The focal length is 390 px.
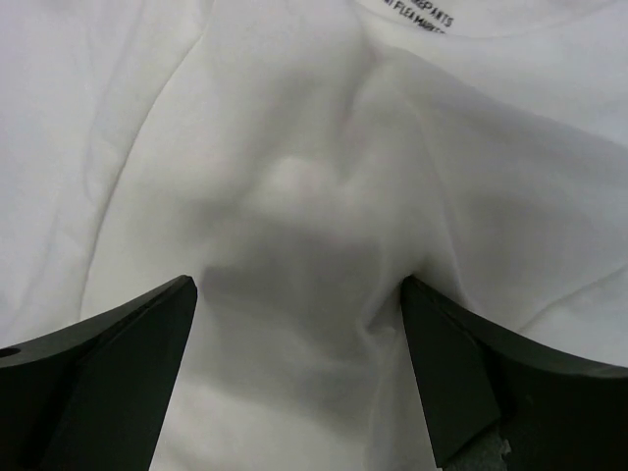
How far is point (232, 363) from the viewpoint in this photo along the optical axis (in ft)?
0.560

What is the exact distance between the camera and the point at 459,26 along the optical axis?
0.116 m

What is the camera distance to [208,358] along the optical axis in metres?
0.173

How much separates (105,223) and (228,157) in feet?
0.219

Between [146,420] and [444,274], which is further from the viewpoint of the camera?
[444,274]

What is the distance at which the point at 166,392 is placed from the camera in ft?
0.396

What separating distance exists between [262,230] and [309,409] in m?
0.083

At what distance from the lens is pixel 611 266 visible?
0.127 meters

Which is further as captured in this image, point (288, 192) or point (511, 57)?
point (288, 192)

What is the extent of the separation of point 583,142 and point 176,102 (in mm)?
139

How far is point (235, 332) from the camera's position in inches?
6.50

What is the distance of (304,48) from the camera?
0.126 meters

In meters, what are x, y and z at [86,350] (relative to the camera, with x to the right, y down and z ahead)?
(-0.047, 0.023, 0.079)

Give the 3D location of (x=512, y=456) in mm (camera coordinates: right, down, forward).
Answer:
(37, 40, 71)

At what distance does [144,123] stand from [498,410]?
14.9 centimetres

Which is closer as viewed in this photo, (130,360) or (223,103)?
(130,360)

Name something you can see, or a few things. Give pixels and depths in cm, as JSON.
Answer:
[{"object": "neck lettering", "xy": [418, 15], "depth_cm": 11.7}]

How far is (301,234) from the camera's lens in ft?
0.464
